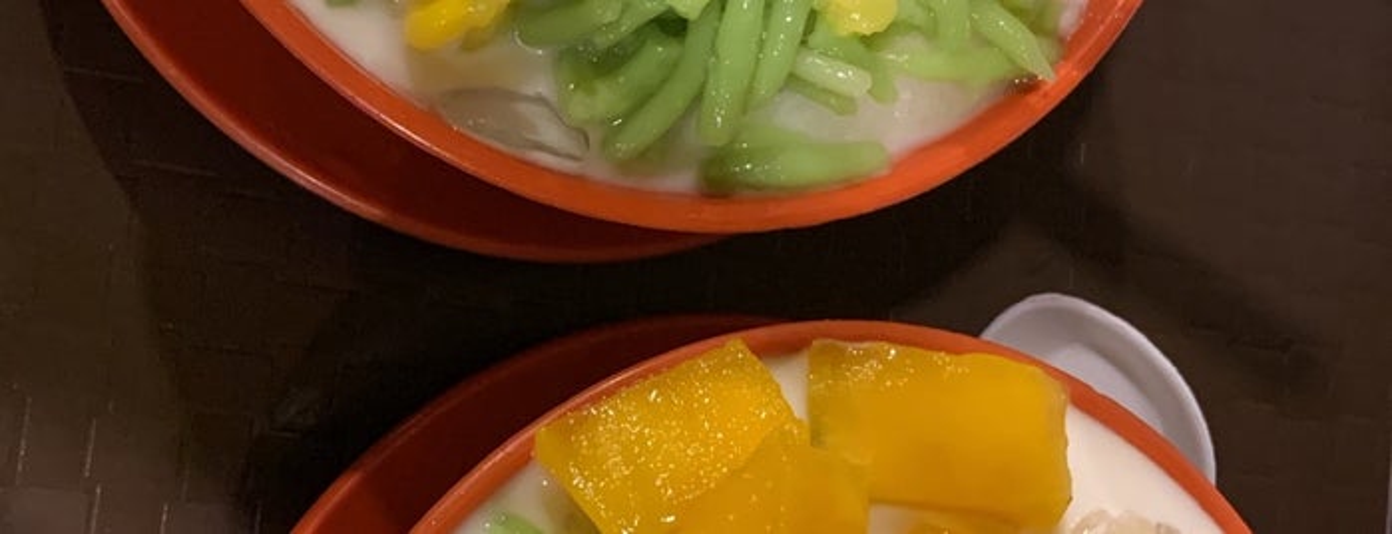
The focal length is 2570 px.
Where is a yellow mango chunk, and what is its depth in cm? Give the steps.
Pixel: (944, 429)
Edges: (809, 381), (1068, 473)
Size in pixels = √((1068 - 809)² + (473 - 381)²) = 275 px
True size ≈ 4.4 cm
Depth = focal length × true size / size in pixels = 2570 × 4.4 / 275 = 41.1 cm
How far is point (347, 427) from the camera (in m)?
0.475
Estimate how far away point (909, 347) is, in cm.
42.0
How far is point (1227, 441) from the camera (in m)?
0.531
